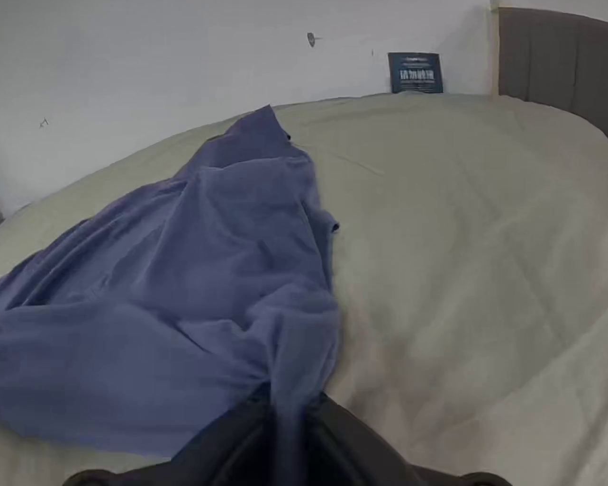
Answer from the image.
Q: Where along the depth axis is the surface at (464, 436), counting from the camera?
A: 0.090 meters
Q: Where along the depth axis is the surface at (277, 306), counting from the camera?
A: 0.141 meters
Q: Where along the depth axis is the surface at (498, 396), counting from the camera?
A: 0.100 meters
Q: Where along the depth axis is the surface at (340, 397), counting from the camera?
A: 0.117 meters
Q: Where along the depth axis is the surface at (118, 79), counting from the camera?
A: 0.607 meters
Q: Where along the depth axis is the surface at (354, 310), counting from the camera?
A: 0.157 meters
